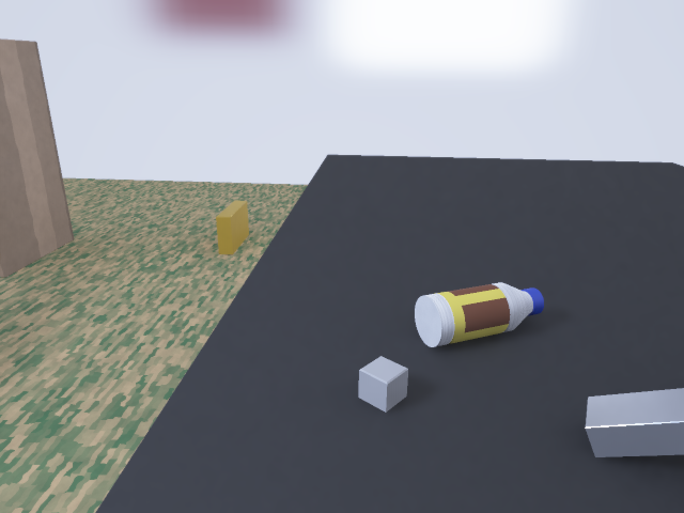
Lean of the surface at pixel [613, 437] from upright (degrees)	0
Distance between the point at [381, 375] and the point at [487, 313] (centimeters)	15.4
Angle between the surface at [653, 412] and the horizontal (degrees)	25
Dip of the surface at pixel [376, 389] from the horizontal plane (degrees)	90
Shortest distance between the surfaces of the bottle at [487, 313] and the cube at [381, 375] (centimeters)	7.7
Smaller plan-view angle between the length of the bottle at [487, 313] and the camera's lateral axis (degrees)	22
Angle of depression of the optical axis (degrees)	21
